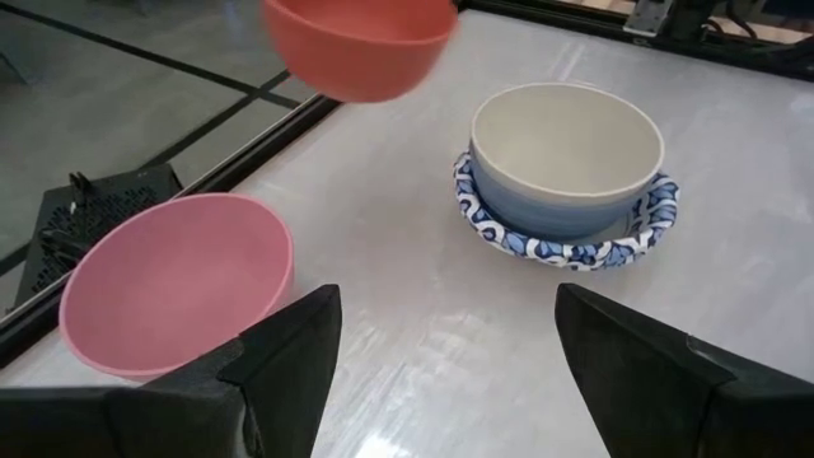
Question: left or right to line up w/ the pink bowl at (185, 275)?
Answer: left

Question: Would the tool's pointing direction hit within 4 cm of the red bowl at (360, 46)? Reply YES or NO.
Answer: NO

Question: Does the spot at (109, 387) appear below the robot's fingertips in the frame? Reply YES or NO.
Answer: YES

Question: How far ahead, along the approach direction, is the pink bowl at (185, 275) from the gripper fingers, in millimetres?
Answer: about 205 mm

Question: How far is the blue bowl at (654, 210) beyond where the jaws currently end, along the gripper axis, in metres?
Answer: about 0.222 m

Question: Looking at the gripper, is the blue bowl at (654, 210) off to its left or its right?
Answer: right

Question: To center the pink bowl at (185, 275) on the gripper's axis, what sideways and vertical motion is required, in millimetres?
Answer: 195 mm left, 92 mm down

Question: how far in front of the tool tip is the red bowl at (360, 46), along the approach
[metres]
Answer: about 0.191 m

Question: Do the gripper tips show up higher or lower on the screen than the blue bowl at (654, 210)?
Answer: lower

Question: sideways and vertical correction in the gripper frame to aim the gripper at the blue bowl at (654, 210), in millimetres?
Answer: 186 mm right, 41 mm down

